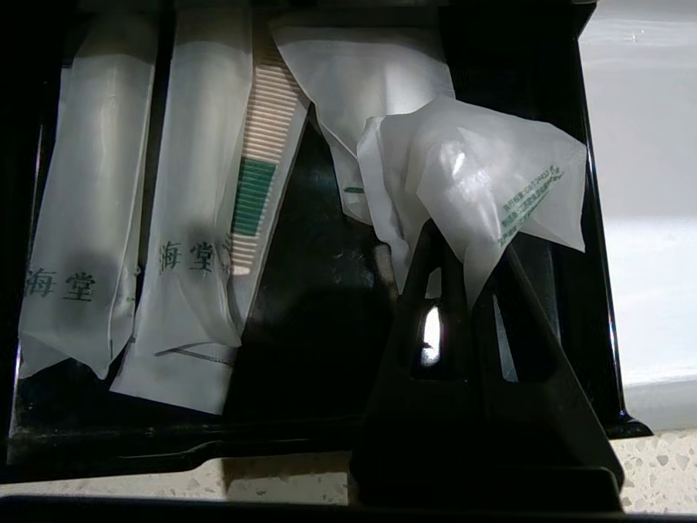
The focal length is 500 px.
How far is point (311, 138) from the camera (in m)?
0.200
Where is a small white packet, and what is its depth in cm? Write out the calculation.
Pixel: (368, 70)
Endpoints: (320, 124), (448, 71)
Span in pixels = √((448 − 320)² + (124 − 71)²) = 139 px
True span ≈ 5.3 cm
Depth = focal length × true span / span in pixels = 500 × 5.3 / 139 = 19.1 cm
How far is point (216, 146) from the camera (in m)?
0.170
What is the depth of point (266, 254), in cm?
18.8
